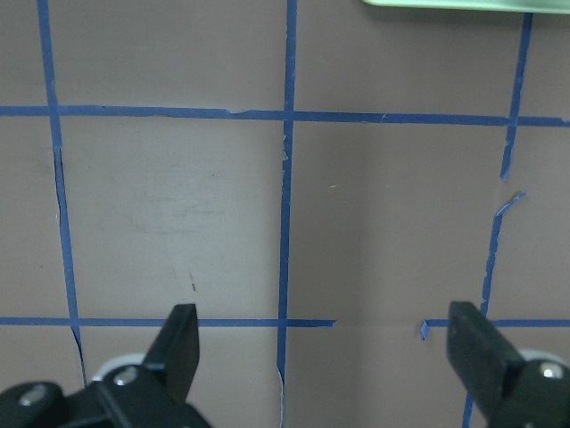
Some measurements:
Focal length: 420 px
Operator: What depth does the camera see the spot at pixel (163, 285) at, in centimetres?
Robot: Estimated at 47.2 cm.
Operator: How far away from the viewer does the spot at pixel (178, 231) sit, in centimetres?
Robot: It's 45.7 cm away.
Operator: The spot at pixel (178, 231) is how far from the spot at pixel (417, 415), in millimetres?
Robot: Roughly 376 mm in a straight line.
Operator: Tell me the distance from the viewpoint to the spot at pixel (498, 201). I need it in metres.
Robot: I'd say 0.460 m.
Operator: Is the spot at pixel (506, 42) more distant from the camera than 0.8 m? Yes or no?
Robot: no
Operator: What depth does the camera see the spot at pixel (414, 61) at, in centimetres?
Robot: I'd estimate 42.2 cm.
